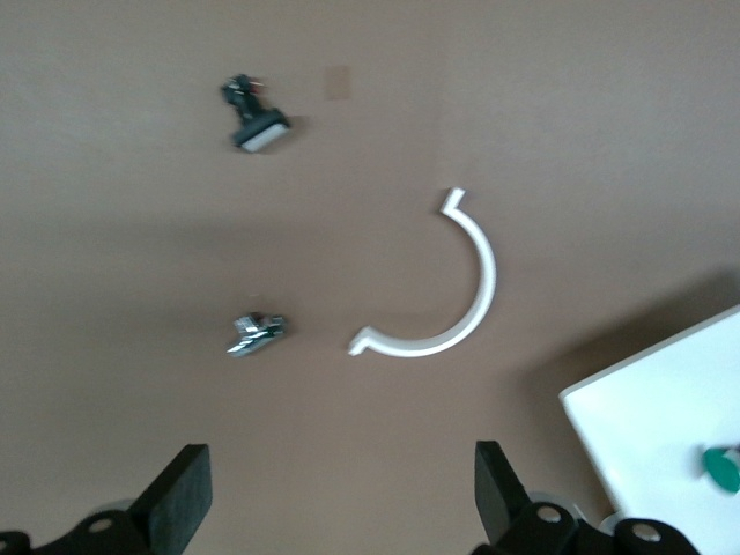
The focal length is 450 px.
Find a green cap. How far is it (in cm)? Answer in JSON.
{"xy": [724, 470], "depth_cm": 45.6}
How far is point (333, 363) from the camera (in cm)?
48.2
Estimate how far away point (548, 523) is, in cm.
10.0
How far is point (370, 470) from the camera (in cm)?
51.3
